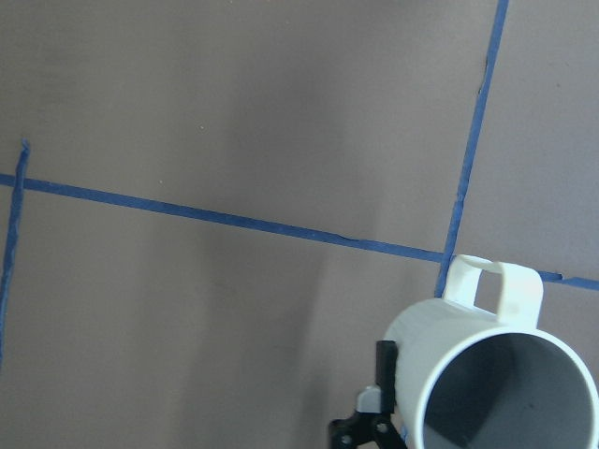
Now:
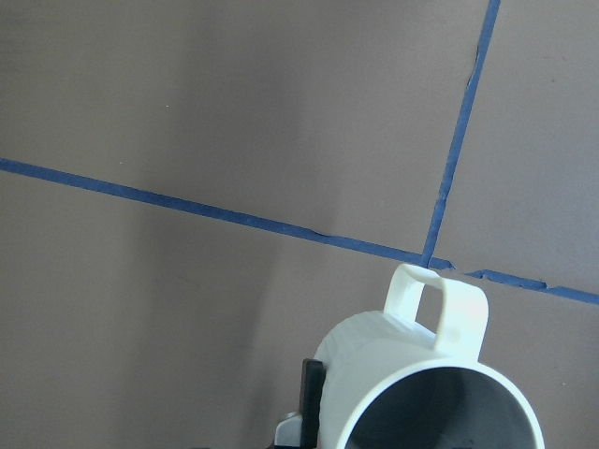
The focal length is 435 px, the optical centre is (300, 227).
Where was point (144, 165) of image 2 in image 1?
[182, 182]
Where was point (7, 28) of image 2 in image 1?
[52, 63]
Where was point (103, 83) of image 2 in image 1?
[142, 109]
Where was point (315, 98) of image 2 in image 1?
[338, 113]
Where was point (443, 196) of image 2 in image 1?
[460, 198]
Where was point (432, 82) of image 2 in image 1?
[446, 92]
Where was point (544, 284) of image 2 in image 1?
[560, 276]
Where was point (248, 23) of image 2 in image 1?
[273, 47]
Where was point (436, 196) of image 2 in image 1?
[454, 198]
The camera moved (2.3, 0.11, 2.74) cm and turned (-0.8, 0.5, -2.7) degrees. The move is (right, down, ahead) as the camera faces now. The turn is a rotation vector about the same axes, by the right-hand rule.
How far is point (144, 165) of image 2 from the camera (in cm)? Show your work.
Same point in image 1: (182, 182)
Lens distortion: small
With the camera's turn undone = (182, 182) rotated by (0.8, -0.5, 2.7) degrees = (180, 170)
Disparity in x = 180 - 144 = 36 px
Pixels from centre = 180 - 300 = -120 px
Depth = (focal length · move right - pixels from centre · move ahead) / disparity = (435 · 2.3 - (-120) · 2.74) / 36 = (1000.5 - (-328.8)) / 36 = 1329.3 / 36 = 36.9 cm
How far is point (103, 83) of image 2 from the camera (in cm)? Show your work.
Same point in image 1: (142, 109)
Lens distortion: small
With the camera's turn undone = (142, 109) rotated by (0.8, -0.5, 2.7) degrees = (143, 95)
Disparity in x = 143 - 103 = 40 px
Pixels from centre = 143 - 300 = -157 px
Depth = (focal length · move right - pixels from centre · move ahead) / disparity = (435 · 2.3 - (-157) · 2.74) / 40 = (1000.5 - (-430.18)) / 40 = 1430.68 / 40 = 35.8 cm
